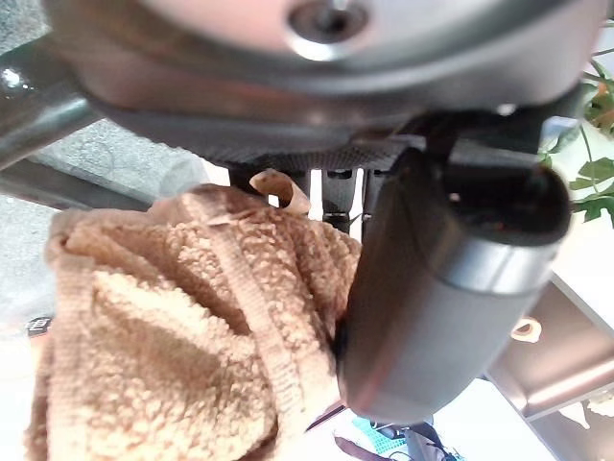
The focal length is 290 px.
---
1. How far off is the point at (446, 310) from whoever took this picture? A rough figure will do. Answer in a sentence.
Relative to the camera, the point at (446, 310) sits at a depth of 0.06 m.
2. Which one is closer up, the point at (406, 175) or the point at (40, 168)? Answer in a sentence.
Of the point at (406, 175) and the point at (40, 168), the camera is closer to the point at (406, 175).
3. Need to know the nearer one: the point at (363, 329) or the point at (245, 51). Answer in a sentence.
Of the point at (245, 51) and the point at (363, 329), the one nearer the lens is the point at (245, 51).
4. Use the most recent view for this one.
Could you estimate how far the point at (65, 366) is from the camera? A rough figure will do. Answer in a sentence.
Judging by eye, the point at (65, 366) is 0.07 m from the camera.
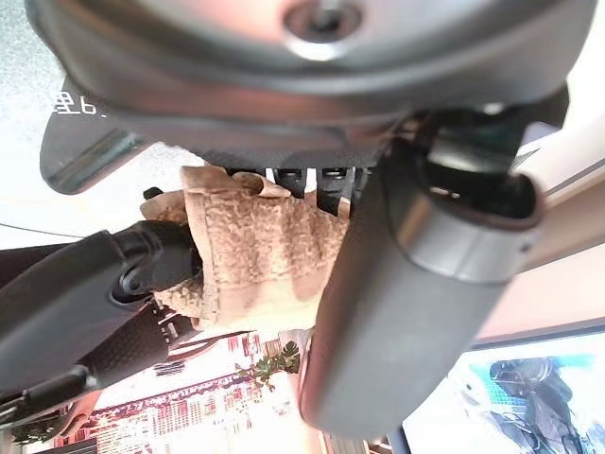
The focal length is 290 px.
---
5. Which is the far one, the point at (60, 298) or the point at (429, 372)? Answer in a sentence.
Between the point at (60, 298) and the point at (429, 372), the greater distance from the camera belongs to the point at (60, 298).
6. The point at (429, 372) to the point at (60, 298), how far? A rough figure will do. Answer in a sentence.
A string stretched from the point at (429, 372) to the point at (60, 298) would measure 0.13 m.
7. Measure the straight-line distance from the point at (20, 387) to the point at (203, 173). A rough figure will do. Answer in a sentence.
The segment joining the point at (20, 387) and the point at (203, 173) has a length of 0.13 m.
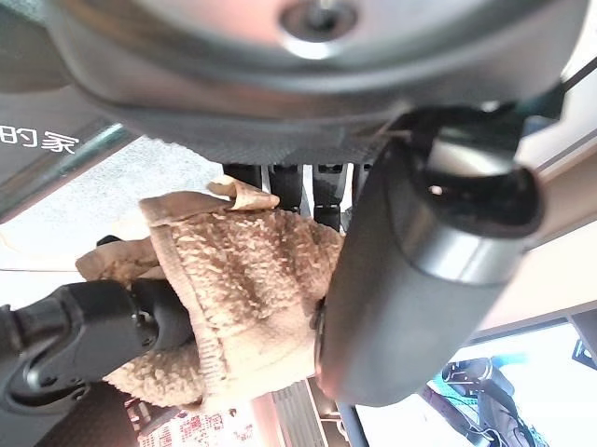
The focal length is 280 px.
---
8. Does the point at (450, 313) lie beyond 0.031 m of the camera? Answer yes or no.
yes
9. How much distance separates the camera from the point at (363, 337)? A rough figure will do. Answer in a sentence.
In this image, the depth of the point at (363, 337) is roughly 0.07 m.
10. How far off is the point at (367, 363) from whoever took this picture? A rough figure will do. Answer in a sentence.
The z-distance from the camera to the point at (367, 363) is 0.07 m.
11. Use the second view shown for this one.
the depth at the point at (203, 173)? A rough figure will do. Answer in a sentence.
The point at (203, 173) sits 0.11 m from the camera.
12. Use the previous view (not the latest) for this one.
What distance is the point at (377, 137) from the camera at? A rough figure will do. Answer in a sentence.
In camera coordinates, the point at (377, 137) has a depth of 0.07 m.
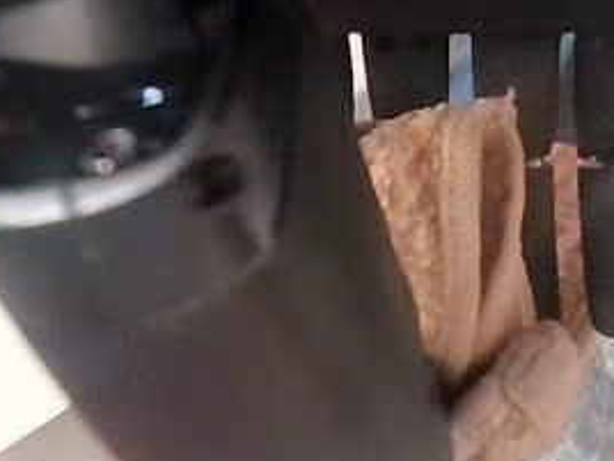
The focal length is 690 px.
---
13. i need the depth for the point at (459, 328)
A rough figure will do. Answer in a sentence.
The distance from the camera to the point at (459, 328) is 0.09 m.
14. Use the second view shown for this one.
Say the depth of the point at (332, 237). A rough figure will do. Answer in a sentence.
Looking through the camera, the point at (332, 237) is about 0.12 m away.
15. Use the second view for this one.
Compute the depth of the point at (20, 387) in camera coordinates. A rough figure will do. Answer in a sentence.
Looking through the camera, the point at (20, 387) is about 0.12 m away.
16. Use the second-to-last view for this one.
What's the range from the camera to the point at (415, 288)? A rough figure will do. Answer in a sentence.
The depth at the point at (415, 288) is 0.06 m.
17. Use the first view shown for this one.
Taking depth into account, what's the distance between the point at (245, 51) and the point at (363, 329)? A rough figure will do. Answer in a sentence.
The 3D distance between the point at (245, 51) and the point at (363, 329) comes to 0.07 m.
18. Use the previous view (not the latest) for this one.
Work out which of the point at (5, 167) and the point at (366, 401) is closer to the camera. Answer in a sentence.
Of the point at (5, 167) and the point at (366, 401), the camera is closer to the point at (366, 401).
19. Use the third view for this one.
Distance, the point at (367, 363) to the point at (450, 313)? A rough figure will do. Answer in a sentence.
The point at (367, 363) and the point at (450, 313) are 0.03 m apart.
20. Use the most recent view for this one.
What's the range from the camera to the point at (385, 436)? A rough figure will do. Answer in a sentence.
The z-distance from the camera to the point at (385, 436) is 0.07 m.
